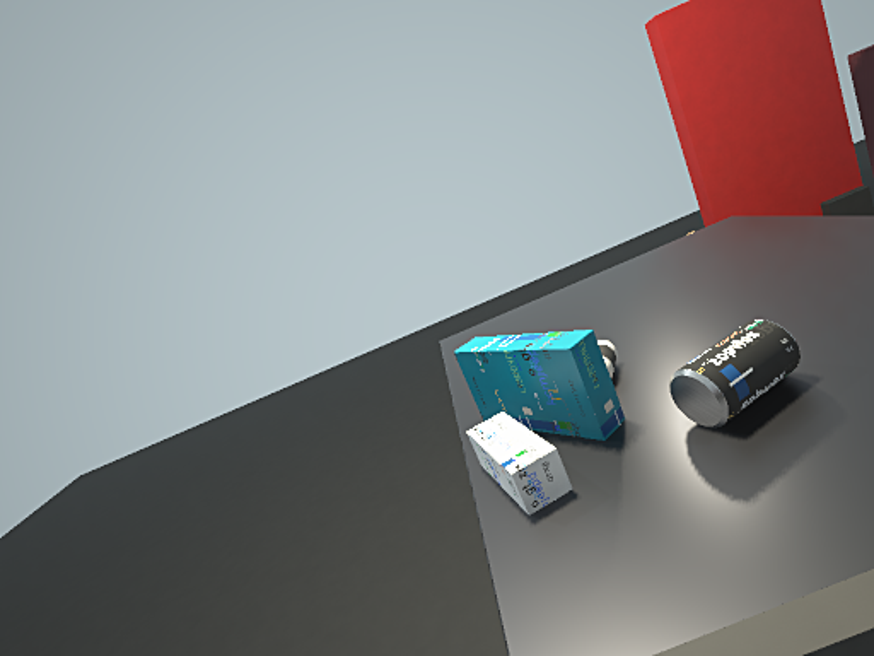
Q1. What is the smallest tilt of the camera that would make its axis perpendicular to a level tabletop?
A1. 78 degrees

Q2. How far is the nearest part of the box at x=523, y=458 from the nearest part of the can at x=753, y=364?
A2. 14.1 cm

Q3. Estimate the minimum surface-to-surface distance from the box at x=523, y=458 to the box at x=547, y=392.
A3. 3.4 cm

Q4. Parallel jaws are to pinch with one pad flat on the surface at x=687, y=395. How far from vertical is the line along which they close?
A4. 90 degrees

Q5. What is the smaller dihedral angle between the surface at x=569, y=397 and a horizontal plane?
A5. 90 degrees

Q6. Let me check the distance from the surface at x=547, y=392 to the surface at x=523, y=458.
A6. 11.9 cm

